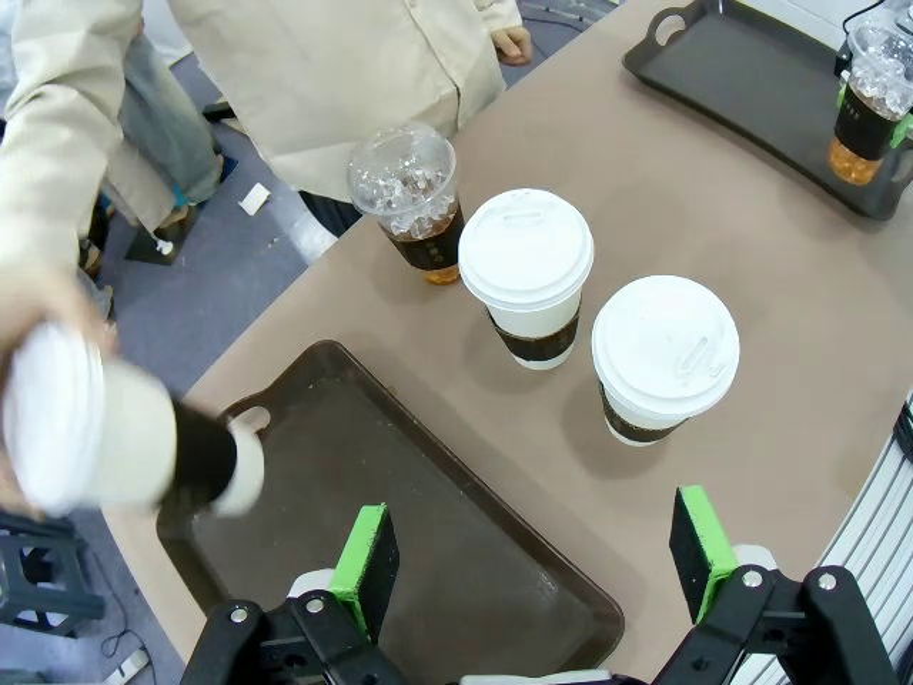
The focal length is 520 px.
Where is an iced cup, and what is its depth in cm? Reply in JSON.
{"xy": [404, 167], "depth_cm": 38.1}
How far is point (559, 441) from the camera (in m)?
0.44
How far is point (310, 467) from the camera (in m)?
0.48
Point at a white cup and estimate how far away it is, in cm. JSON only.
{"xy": [528, 241], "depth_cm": 32.7}
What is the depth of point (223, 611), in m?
0.09
